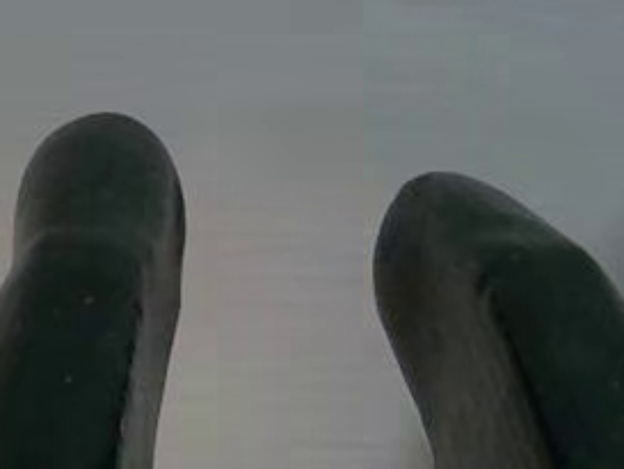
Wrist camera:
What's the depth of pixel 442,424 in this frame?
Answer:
3.4 inches.
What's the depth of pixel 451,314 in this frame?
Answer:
3.2 inches.
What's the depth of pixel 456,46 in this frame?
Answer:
5.8 inches.
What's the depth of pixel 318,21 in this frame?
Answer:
5.5 inches.
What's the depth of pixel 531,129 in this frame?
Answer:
6.3 inches.
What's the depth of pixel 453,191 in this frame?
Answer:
3.8 inches.
